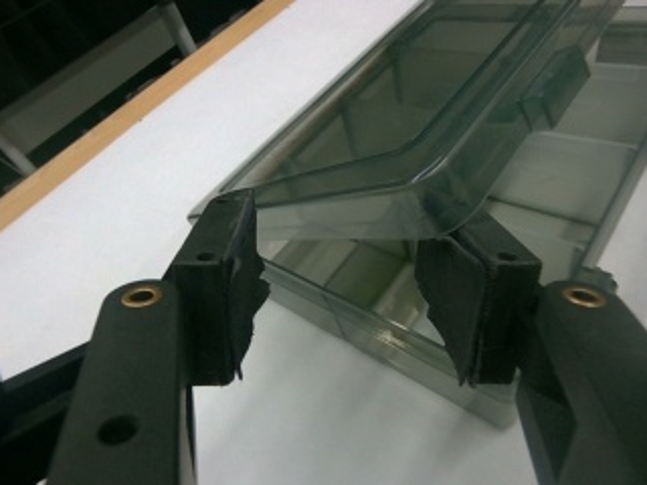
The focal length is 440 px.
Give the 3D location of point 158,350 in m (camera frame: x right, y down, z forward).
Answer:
(-0.023, 0.015, 0.060)

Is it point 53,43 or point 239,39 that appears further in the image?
point 53,43

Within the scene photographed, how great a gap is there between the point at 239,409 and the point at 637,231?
17.2 centimetres

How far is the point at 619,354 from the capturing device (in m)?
0.060

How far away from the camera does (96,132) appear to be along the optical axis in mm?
422

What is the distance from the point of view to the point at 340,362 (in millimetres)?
172

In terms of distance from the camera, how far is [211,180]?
27.9 centimetres

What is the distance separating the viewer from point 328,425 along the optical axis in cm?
15.7

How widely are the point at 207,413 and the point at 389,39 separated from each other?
209 mm

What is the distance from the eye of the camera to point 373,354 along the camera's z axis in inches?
6.56

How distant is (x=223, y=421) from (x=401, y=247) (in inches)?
4.02

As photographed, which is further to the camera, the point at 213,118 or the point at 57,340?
the point at 213,118

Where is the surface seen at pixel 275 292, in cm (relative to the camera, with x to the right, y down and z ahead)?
(-2.1, 2.1, 18.8)

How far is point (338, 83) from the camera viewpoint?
224 millimetres

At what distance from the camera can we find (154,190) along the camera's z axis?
28.8cm

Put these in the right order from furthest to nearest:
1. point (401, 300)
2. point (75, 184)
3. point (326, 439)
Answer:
point (75, 184), point (401, 300), point (326, 439)

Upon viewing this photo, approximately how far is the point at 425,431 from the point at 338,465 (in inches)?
1.23
